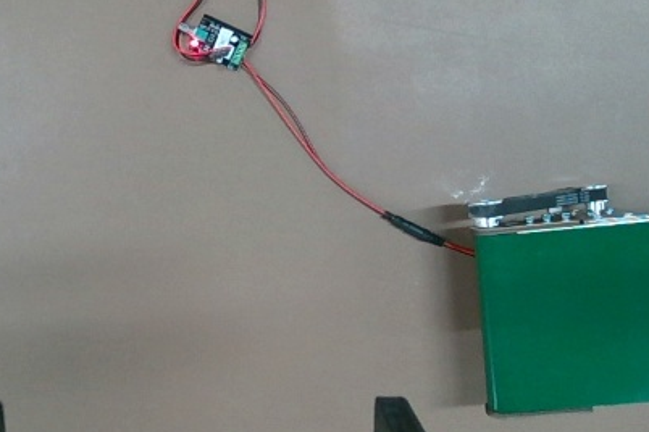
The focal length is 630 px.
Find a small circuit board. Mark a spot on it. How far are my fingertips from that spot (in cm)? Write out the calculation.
Where the fingertips would meet: pixel (193, 414), depth ≈ 16.4 cm
Small circuit board: pixel (221, 41), depth ≈ 56.2 cm
Ahead = object depth - fingertip depth = 56.2 - 16.4 = 39.8 cm
Right of the fingertips ≈ 0.1 cm
Down from the fingertips ≈ -18.5 cm
Distance = √(ahead² + right² + down²) = √(39.8² + 0.1² + (-18.5)²) = 43.9 cm
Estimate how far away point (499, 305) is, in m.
0.507
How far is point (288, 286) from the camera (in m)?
0.583
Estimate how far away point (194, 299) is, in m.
0.589
